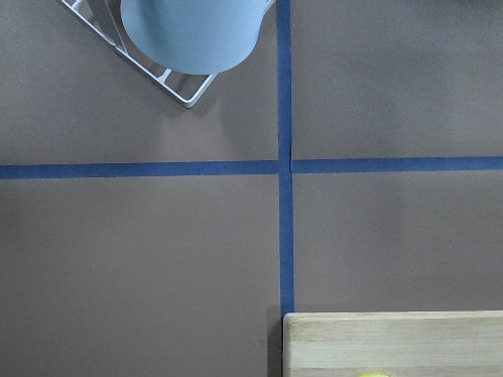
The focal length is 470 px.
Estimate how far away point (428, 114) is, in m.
0.338
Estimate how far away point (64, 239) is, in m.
0.340
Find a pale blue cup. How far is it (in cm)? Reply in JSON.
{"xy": [189, 35], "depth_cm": 22.3}
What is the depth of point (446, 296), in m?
0.341
